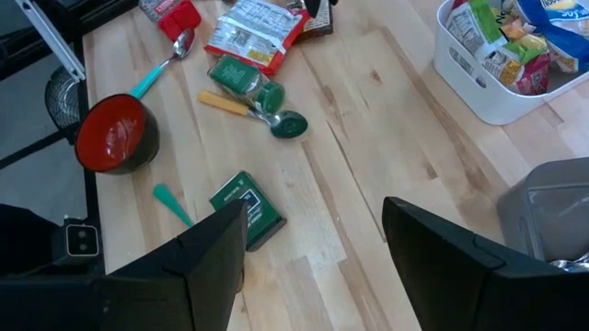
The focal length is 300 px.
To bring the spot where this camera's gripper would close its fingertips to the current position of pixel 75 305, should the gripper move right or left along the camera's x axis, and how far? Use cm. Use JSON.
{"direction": "left", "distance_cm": 3.6}

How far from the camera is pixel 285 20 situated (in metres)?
0.426

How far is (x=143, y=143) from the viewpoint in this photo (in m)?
0.389

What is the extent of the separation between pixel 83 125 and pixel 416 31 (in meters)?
0.477

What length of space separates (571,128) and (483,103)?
99mm

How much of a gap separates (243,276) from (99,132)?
287 mm

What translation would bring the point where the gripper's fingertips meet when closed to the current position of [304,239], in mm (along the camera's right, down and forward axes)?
(4, 72, 247)

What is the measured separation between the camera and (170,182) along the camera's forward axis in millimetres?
428

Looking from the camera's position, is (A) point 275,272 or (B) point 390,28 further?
(B) point 390,28

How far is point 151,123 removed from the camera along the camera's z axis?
40.5 centimetres

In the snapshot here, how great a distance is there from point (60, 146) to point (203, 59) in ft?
5.396

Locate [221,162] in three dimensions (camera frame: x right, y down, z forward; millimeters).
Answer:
(-99, -1, 417)

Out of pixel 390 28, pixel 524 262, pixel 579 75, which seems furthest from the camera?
pixel 390 28

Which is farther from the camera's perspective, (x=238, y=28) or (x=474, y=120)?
(x=238, y=28)

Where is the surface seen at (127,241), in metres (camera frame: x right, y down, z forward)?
(-0.231, 0.109, 0.417)

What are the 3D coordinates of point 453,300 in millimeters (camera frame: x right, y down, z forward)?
(37, 31, 68)

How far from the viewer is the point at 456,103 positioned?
1.182 feet

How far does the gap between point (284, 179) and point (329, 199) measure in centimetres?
6.3

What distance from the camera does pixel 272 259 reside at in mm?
359

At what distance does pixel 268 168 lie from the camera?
0.397 meters

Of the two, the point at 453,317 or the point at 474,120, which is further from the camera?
the point at 474,120

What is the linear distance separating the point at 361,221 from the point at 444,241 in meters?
0.283

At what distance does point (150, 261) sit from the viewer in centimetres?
6.3

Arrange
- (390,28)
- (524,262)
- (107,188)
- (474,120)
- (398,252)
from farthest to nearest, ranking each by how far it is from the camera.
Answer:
1. (107,188)
2. (390,28)
3. (474,120)
4. (398,252)
5. (524,262)

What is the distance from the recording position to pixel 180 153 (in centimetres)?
44.0

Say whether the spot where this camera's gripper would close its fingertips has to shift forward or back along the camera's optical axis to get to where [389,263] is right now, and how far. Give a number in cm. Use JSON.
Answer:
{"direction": "forward", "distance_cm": 21.6}

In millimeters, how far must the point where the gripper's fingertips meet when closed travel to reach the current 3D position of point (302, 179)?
271
